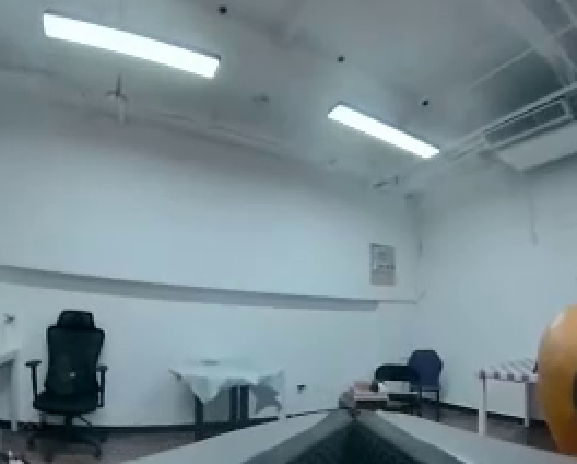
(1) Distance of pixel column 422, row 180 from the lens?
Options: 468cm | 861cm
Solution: 468cm
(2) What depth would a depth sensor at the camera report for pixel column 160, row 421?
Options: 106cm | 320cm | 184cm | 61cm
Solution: 320cm
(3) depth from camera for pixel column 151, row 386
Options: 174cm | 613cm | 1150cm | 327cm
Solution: 327cm
